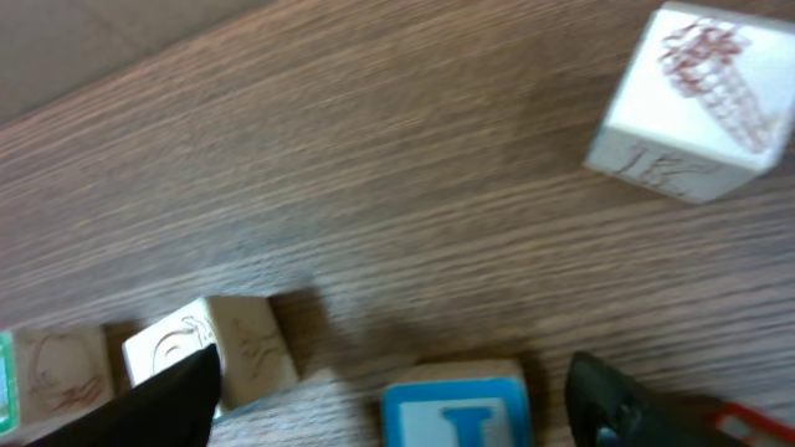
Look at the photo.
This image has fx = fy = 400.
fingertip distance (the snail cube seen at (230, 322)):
0.047m
